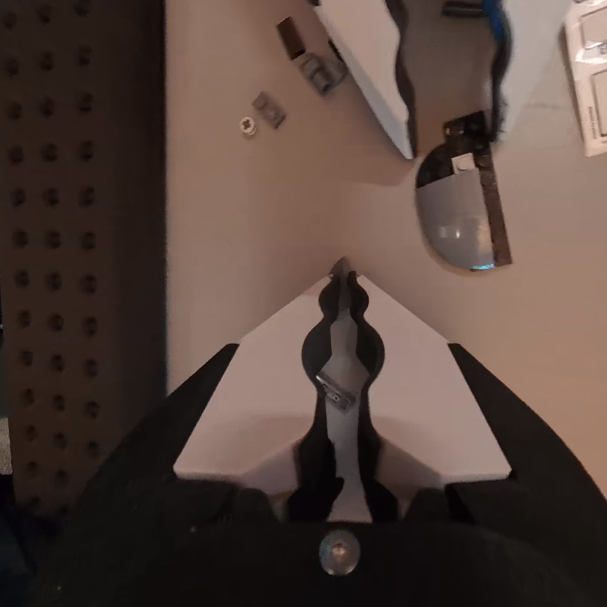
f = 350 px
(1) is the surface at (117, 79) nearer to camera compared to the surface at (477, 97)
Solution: No.
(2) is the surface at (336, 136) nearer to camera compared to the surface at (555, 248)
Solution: No.
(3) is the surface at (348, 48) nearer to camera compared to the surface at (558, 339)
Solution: Yes.
